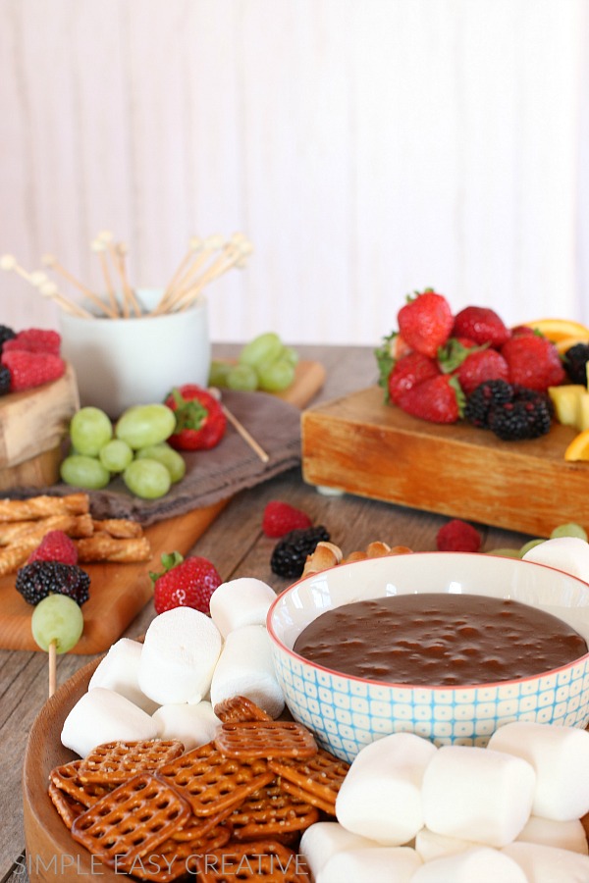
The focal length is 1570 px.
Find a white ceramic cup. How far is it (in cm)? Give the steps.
Pixel: (136, 353)
Opposite edges: (72, 365), (209, 339)
Apparent size = sqrt((209 - 72)**2 + (365 - 339)**2) = 139 px
Physical size ~ 9.9 cm
Distance = focal length * physical size / apparent size = 1570 * 9.9 / 139 = 111.8 cm
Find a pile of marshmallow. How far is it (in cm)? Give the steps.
Pixel: (181, 673)
Opposite edges: (63, 742), (275, 597)
Apparent size = sqrt((275 - 63)**2 + (742 - 597)**2) = 257 px
Physical size ~ 11.5 cm
Distance = focal length * physical size / apparent size = 1570 * 11.5 / 257 = 70.3 cm
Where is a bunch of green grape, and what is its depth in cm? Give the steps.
Pixel: (124, 450)
Opposite edges: (71, 448), (181, 454)
Apparent size = sqrt((181 - 71)**2 + (454 - 448)**2) = 110 px
Physical size ~ 7.1 cm
Distance = focal length * physical size / apparent size = 1570 * 7.1 / 110 = 101.3 cm
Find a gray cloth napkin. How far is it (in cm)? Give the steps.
Pixel: (210, 463)
Opposite edges: (7, 495), (298, 425)
Apparent size = sqrt((298 - 7)**2 + (495 - 425)**2) = 299 px
Physical size ~ 20.0 cm
Distance = focal length * physical size / apparent size = 1570 * 20.0 / 299 = 105.0 cm
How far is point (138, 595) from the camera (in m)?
0.89
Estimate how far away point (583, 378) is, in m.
1.01
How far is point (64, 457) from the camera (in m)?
1.05
